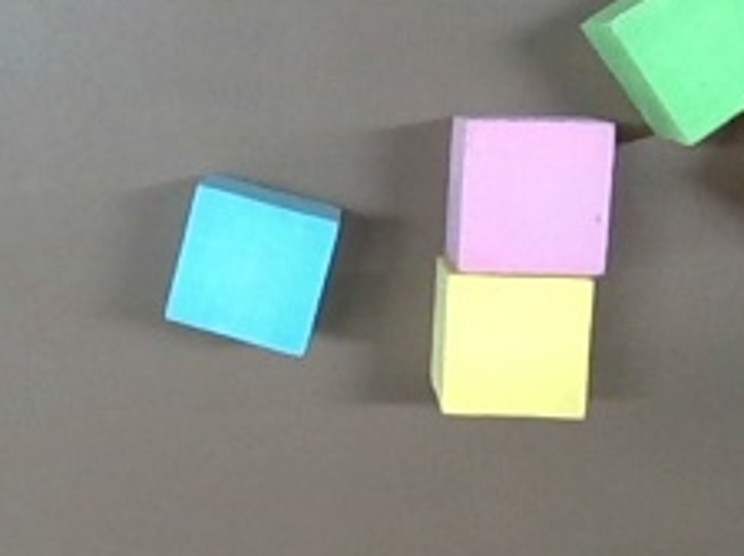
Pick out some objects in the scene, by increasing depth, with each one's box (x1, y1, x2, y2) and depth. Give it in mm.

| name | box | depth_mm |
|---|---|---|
| purple cube | [446, 116, 615, 278] | 520 |
| yellow cube | [430, 258, 595, 420] | 529 |
| blue cube | [165, 175, 341, 357] | 534 |

